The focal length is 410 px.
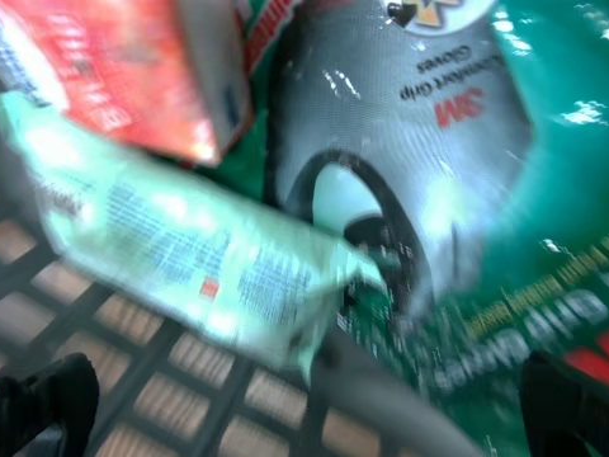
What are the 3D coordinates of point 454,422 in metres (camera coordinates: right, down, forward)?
(0.061, 0.079, 0.165)

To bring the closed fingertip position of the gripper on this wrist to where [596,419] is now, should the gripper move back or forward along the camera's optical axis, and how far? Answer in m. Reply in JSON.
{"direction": "back", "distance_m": 0.027}

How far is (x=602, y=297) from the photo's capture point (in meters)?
0.127

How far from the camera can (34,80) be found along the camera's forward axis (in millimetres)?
118

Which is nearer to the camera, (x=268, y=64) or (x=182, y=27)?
(x=182, y=27)

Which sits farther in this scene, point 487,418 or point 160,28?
point 487,418

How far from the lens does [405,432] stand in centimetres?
17.8

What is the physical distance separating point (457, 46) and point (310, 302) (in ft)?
0.279

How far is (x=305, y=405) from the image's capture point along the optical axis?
0.173 m

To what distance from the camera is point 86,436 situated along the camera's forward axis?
92mm

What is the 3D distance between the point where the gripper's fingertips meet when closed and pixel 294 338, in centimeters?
4.8

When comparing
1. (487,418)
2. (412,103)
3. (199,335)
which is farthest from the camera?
(199,335)

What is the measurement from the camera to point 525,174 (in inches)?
4.68

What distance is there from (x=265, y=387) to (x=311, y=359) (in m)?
0.028

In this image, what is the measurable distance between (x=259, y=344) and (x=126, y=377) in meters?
0.061

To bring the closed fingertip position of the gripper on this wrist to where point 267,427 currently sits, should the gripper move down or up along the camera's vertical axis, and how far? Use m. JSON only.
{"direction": "down", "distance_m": 0.045}

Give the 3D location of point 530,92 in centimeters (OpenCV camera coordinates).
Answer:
(6.2, -3.7, 11.0)

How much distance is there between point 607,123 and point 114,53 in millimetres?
129

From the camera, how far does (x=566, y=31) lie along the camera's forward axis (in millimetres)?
103

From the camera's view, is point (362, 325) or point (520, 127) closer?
point (520, 127)

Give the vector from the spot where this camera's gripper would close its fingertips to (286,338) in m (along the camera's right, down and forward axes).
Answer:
(-0.007, 0.004, 0.046)

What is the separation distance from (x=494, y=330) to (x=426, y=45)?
3.82 inches

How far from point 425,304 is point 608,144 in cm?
7.3

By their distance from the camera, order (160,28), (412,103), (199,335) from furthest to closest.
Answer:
(199,335) → (412,103) → (160,28)

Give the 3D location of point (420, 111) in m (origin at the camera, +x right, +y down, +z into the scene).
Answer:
(0.034, -0.035, 0.120)

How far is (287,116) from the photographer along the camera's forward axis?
0.133 metres

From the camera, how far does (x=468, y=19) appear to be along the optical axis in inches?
4.25
